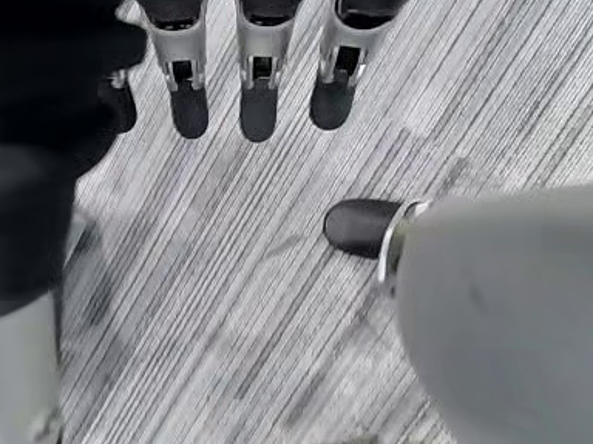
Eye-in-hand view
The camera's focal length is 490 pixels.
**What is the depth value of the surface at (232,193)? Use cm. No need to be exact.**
57 cm.

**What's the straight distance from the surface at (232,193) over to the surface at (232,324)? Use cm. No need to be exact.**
16 cm.

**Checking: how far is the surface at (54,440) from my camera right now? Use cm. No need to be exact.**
8 cm.

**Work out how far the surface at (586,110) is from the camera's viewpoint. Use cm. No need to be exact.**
56 cm.

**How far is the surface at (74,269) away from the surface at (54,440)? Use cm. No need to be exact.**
55 cm.

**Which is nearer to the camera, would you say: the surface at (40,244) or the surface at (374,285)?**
The surface at (40,244).

